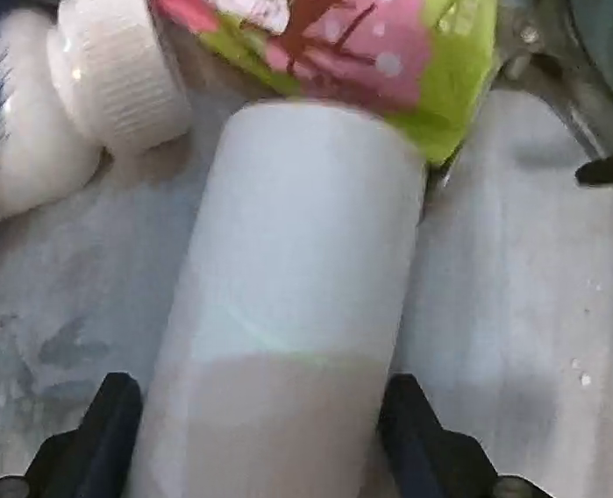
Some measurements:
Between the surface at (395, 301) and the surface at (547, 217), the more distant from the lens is the surface at (547, 217).
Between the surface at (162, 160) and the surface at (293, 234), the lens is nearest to the surface at (293, 234).
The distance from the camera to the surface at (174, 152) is 0.134 m.
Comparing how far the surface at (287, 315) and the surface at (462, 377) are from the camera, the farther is the surface at (462, 377).
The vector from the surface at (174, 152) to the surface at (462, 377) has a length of 0.090 m.
